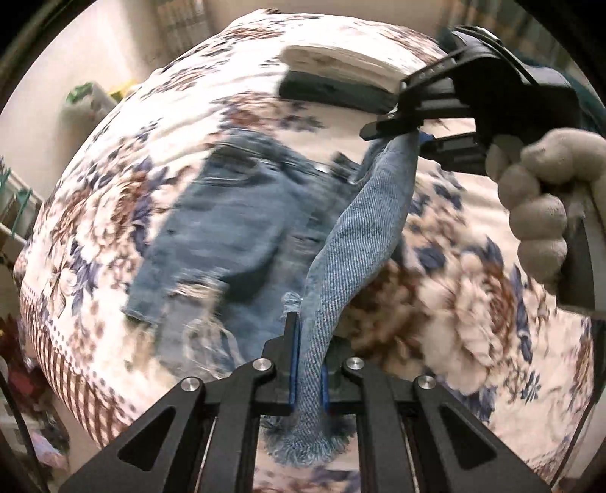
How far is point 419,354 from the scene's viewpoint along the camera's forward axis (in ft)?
0.744

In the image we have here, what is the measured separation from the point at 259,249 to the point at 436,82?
0.246 meters

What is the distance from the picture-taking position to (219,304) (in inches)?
9.60

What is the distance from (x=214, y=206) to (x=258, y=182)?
69mm

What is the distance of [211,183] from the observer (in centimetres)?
30.7

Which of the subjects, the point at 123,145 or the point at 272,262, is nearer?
the point at 272,262

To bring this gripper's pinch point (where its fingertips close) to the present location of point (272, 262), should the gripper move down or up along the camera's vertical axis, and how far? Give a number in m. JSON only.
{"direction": "up", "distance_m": 0.026}

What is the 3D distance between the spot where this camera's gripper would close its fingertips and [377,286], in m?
0.155

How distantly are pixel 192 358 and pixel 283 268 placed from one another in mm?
149

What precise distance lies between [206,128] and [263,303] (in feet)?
1.148

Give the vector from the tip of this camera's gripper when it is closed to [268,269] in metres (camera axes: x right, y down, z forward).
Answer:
(-0.039, -0.019, 0.130)

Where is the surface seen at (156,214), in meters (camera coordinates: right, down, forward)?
(-0.225, -0.063, 0.303)

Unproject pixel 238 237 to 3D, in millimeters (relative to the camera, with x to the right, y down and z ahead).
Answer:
(-77, -21, 272)

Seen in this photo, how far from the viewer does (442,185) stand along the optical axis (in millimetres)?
313

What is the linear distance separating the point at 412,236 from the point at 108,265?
0.460 metres

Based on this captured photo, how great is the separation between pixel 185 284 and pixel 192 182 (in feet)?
0.527

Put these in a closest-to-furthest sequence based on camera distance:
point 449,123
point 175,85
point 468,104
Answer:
point 468,104
point 449,123
point 175,85

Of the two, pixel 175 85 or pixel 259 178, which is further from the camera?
pixel 175 85

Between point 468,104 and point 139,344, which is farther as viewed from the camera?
point 139,344

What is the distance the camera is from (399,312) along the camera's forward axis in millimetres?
246

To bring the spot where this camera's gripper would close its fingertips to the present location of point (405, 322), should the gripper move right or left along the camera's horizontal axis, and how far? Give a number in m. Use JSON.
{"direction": "right", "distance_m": 0.119}

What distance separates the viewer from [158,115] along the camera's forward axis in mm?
417

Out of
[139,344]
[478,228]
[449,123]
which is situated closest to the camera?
[139,344]

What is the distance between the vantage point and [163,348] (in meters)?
0.228

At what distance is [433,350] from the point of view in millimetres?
227

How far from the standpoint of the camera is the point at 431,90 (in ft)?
0.382

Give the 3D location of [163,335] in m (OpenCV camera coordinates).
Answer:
(-0.170, 0.097, 0.233)
